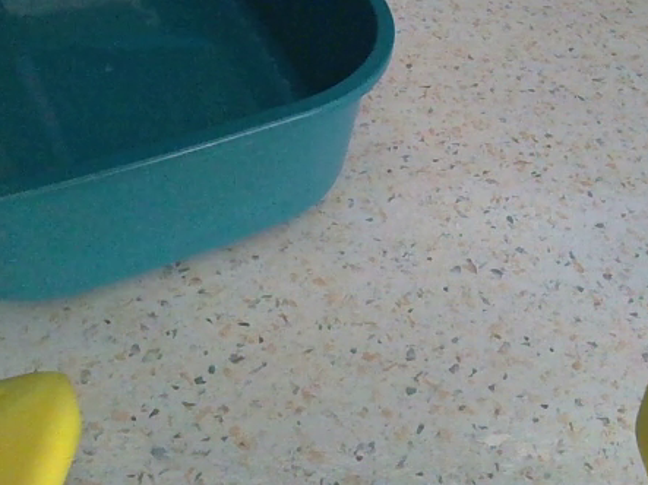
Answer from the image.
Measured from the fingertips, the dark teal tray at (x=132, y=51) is 21.4 centimeters away.
